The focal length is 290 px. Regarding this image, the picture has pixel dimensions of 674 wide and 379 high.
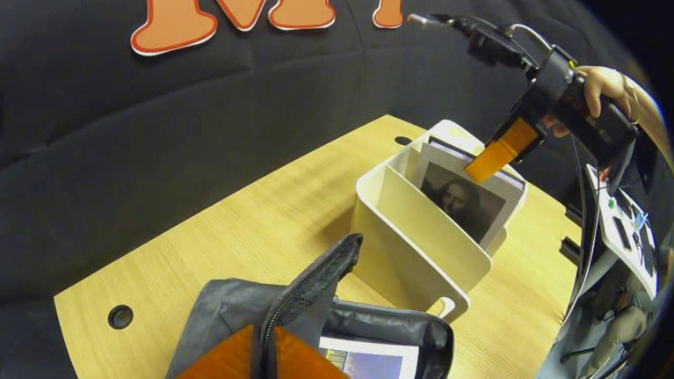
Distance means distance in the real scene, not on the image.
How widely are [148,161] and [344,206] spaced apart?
0.408m

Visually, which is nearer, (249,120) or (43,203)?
(43,203)

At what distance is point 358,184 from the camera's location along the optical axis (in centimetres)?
38.6

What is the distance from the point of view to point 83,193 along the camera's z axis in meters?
0.289

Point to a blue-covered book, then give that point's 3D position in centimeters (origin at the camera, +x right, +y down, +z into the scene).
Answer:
(376, 368), at (6.9, 24.8, 28.9)

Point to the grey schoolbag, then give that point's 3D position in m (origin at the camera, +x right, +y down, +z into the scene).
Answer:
[222,306], at (-0.163, 0.199, 0.359)

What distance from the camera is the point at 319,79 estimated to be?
1.897 ft

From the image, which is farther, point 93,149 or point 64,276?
point 64,276

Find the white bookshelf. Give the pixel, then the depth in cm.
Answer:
[416,249], 34.1 cm

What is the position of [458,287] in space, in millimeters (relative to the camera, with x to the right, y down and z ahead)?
(162, 131, 315)

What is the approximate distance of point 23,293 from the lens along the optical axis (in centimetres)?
23.2

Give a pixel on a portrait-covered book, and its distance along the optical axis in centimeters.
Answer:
[468,200], 38.4 centimeters

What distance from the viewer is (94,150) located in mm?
273

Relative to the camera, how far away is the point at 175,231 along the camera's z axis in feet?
1.652

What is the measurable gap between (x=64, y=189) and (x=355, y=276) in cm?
50.8

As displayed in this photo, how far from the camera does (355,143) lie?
0.824 meters

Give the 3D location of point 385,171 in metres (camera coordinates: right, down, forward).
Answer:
(0.076, -0.033, 0.430)

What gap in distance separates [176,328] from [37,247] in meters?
0.291

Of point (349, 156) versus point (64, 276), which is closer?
point (64, 276)

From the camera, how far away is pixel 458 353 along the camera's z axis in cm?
36.2

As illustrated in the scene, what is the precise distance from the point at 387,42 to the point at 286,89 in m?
0.388
